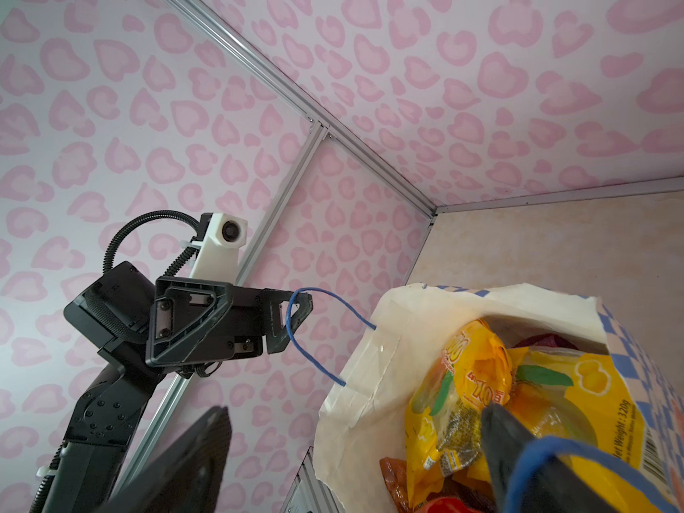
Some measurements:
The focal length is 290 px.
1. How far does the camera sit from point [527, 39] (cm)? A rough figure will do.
The depth is 35cm.
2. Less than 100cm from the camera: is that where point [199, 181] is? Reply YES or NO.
YES
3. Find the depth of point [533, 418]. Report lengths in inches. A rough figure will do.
Looks like 9in.
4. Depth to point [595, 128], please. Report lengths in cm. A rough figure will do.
The depth is 40cm.
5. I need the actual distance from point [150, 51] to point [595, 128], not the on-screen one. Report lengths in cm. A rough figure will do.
Around 82cm, point to point.
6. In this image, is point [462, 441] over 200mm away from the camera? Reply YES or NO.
YES
